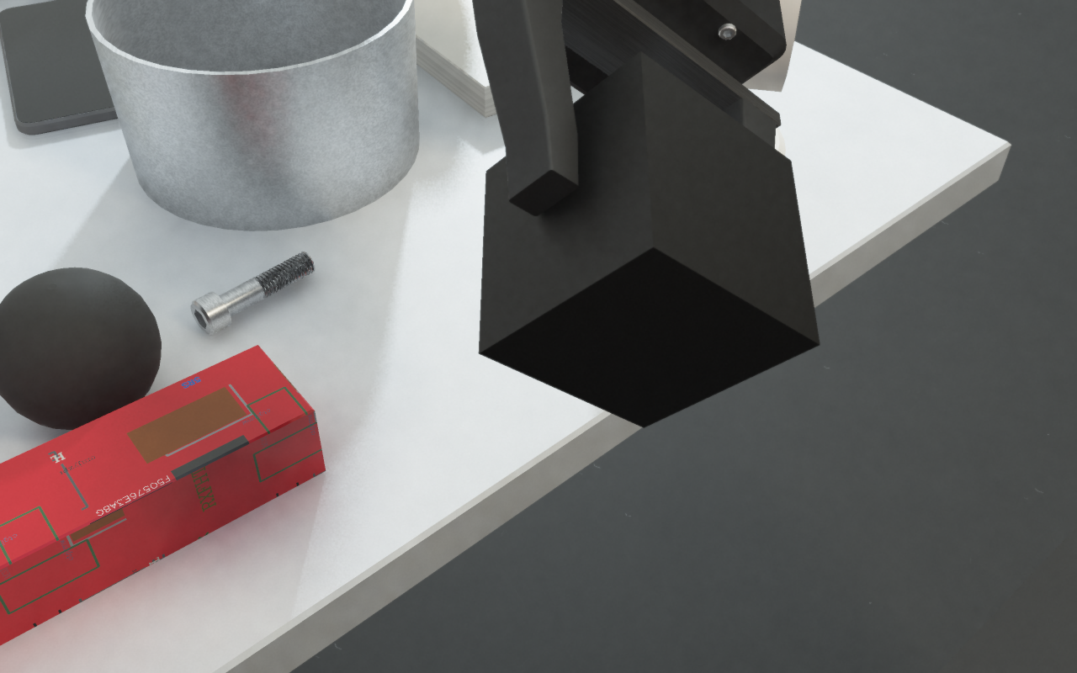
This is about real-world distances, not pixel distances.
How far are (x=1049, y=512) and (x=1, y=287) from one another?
1.10 meters

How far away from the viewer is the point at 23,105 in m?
0.66

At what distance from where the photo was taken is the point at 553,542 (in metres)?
1.18

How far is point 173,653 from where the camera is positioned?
0.40 meters

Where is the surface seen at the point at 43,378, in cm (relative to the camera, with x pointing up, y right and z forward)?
(-1.7, -19.7, 43.3)

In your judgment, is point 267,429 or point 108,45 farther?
point 108,45

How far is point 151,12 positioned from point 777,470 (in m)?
0.87

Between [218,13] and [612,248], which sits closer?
[612,248]

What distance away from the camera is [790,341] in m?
0.26

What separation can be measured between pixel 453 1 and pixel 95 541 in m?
0.46

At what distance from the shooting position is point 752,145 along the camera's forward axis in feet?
0.91

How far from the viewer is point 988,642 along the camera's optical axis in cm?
22.2

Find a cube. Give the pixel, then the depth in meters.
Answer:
(649, 256), 0.228 meters

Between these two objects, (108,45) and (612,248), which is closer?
(612,248)

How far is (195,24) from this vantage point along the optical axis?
65.6cm

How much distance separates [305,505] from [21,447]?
0.13m

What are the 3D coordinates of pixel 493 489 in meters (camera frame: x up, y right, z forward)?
(-0.064, -0.019, 0.460)

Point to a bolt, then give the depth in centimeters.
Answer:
(248, 294), 52.7 centimeters

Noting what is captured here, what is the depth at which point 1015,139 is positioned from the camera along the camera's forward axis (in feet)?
5.84
